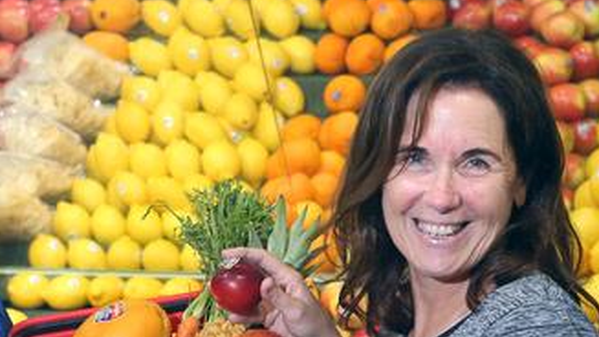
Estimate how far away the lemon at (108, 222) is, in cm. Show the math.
Edges: (108, 204), (108, 245)
Real span ≈ 12.7 cm
Span in pixels = 245 - 204 = 41 px
Focal length ≈ 1490 px
Distance from the camera = focal length * real span / span in pixels = 1490 * 12.7 / 41 = 461.5 cm
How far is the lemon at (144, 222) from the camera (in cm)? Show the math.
Edges: (144, 205), (144, 244)
Real span ≈ 12.1 cm
Span in pixels = 244 - 205 = 39 px
Distance from the camera = focal length * real span / span in pixels = 1490 * 12.1 / 39 = 462.3 cm
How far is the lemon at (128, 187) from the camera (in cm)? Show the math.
Edges: (108, 189), (147, 189)
Real span ≈ 12.3 cm
Span in pixels = 147 - 108 = 39 px
Distance from the camera = focal length * real span / span in pixels = 1490 * 12.3 / 39 = 469.9 cm
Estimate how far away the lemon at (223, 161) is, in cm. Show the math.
Edges: (219, 141), (219, 180)
Real span ≈ 12.3 cm
Span in pixels = 180 - 141 = 39 px
Distance from the camera = focal length * real span / span in pixels = 1490 * 12.3 / 39 = 469.9 cm
